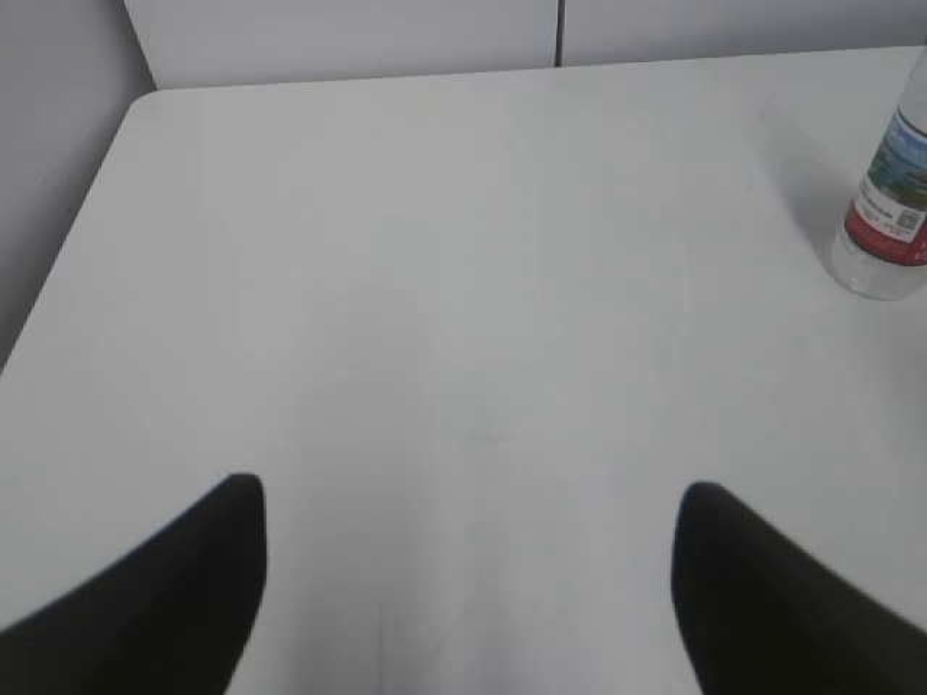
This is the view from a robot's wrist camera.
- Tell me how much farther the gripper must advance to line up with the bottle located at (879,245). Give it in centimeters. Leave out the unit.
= 31.6
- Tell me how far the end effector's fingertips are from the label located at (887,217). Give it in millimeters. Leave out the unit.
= 391
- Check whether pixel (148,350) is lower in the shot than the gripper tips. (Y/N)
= N
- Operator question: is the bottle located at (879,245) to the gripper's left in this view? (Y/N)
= N
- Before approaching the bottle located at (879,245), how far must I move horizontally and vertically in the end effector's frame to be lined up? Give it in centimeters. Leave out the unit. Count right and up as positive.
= 24.2, -3.4
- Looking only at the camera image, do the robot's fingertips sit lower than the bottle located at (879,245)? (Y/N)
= Y
